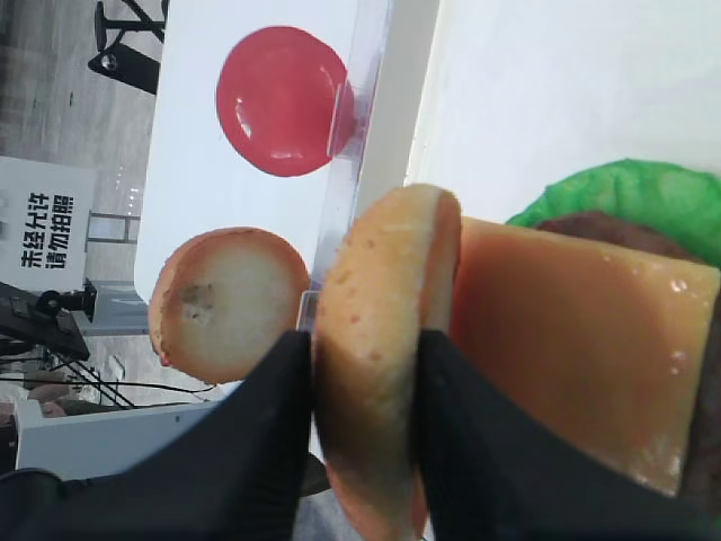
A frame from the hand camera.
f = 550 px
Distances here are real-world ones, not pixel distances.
What is the Euclidean distance between the spot at pixel <313, 354> and the spot at pixel <276, 211>? About 30.1cm.
does the spot at pixel <384, 223> sit closer to the lens than the spot at pixel <172, 225> does Yes.
Say which is more distant from the camera: the spot at pixel <414, 281> or the spot at pixel <276, 211>. The spot at pixel <276, 211>.
Range to the spot at pixel <428, 126>? About 27.7cm.
What distance separates the spot at pixel <72, 121> from the camera? About 581.1cm.
